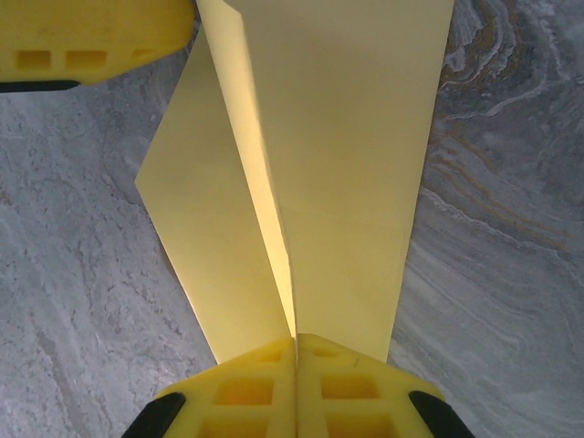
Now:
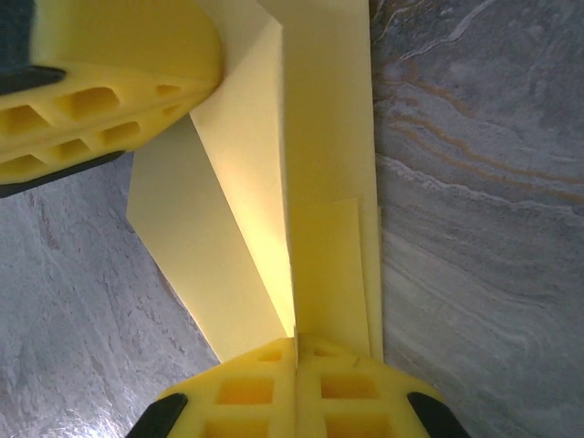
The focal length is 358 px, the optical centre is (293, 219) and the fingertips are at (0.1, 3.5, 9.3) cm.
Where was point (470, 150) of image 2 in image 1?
[492, 197]
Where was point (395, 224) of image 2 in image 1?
[427, 243]
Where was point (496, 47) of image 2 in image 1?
[519, 131]
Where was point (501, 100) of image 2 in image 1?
[518, 168]
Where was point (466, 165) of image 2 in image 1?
[488, 208]
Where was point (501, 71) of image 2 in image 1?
[520, 148]
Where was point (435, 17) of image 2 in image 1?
[477, 96]
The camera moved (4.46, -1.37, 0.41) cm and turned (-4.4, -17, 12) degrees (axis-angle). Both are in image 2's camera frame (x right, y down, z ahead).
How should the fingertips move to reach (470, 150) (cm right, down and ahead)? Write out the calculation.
In image 1: (492, 197)
Lens distortion: small
With the camera's turn undone = (492, 197) rotated by (4.4, 17, -12) degrees = (652, 94)
Shift in x = 652 - 470 = 182 px
Pixels from centre = 652 - 293 = 359 px
Depth = (focal length · move right - pixels from centre · move ahead) / shift = (358 · 4.46 - 359 · 0.41) / 182 = (1596.68 - 147.19) / 182 = 1449.49 / 182 = 8.0 cm
Right of the camera = (x - centre x) · depth / focal length = (470 - 293) · 8.0 / 358 = 4.0 cm
Down from the camera = (y - centre y) · depth / focal length = (150 - 219) · 8.0 / 358 = -1.5 cm
Offset = (right, down, depth) - fingertips = (4.0, -1.5, 8.0) - (0.1, 3.5, 9.3) = (3.9, -5.0, -1.3) cm
Would the fingertips close on that exact spot? no
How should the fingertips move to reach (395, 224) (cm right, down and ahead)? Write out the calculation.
In image 1: (427, 243)
Lens distortion: small
With the camera's turn undone = (427, 243) rotated by (4.4, 17, -12) degrees = (567, 171)
Shift in x = 567 - 395 = 172 px
Pixels from centre = 567 - 293 = 274 px
Depth = (focal length · move right - pixels from centre · move ahead) / shift = (358 · 4.46 - 274 · 0.41) / 172 = (1596.68 - 112.34) / 172 = 1484.34 / 172 = 8.6 cm
Right of the camera = (x - centre x) · depth / focal length = (395 - 293) · 8.6 / 358 = 2.5 cm
Down from the camera = (y - centre y) · depth / focal length = (224 - 219) · 8.6 / 358 = 0.1 cm
Offset = (right, down, depth) - fingertips = (2.5, 0.1, 8.6) - (0.1, 3.5, 9.3) = (2.4, -3.4, -0.7) cm
Would the fingertips close on that exact spot? no
